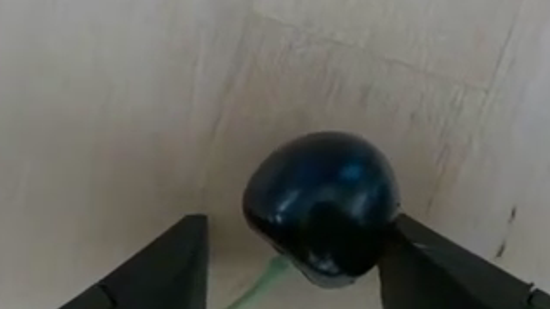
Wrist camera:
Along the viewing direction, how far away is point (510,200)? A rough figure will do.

11 centimetres from the camera.

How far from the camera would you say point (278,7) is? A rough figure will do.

I'd estimate 10 centimetres.

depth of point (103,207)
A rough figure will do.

Maybe 10 centimetres.

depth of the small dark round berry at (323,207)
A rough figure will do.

9 centimetres from the camera.

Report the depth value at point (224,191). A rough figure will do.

Point (224,191) sits about 11 centimetres away.

